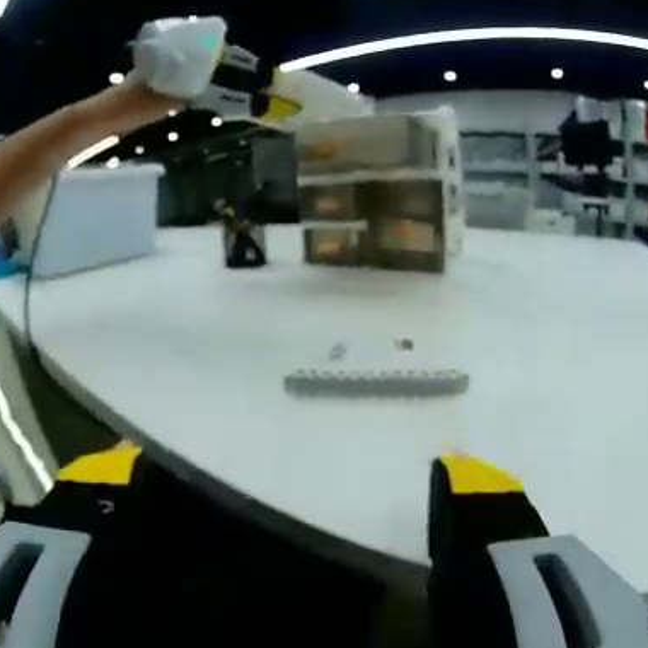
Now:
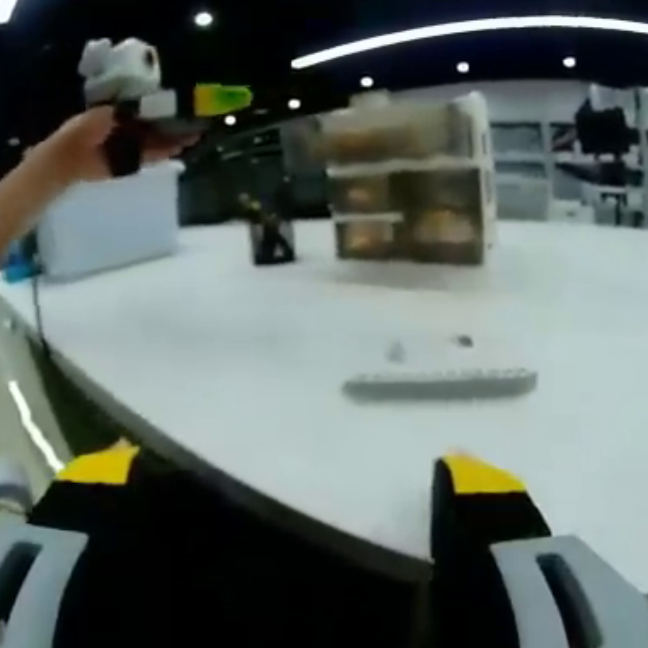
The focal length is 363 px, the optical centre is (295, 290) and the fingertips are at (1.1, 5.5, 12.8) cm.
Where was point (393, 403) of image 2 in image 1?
[330, 399]
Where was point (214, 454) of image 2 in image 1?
[193, 454]
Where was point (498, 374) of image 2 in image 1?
[429, 375]
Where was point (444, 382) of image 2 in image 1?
[375, 381]
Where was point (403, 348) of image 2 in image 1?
[345, 349]
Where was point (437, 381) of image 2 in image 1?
[369, 379]
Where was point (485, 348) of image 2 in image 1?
[423, 351]
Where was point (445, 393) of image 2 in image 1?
[378, 392]
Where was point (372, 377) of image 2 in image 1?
[309, 375]
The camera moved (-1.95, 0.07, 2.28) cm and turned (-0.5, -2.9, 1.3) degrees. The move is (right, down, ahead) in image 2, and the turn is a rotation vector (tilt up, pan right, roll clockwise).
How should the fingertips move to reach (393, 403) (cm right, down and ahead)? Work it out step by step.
Same point in image 1: (330, 399)
Lens distortion: too large to triangulate
Estimated depth ≈ 18.8 cm
Right of the camera ≈ 5.4 cm
Down from the camera ≈ 6.3 cm
Offset = (right, down, depth) - fingertips = (5.4, 6.3, 18.8) - (1.1, 5.5, 12.8) = (4.3, 0.8, 6.0) cm
Between the fingers? no
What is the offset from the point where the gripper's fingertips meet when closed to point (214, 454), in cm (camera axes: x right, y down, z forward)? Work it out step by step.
Same point in image 1: (193, 454)
Lens distortion: too large to triangulate
Estimated depth ≈ 16.1 cm
Right of the camera ≈ -4.0 cm
Down from the camera ≈ 8.0 cm
Offset = (right, down, depth) - fingertips = (-4.0, 8.0, 16.1) - (1.1, 5.5, 12.8) = (-5.1, 2.5, 3.3) cm
Between the fingers? no
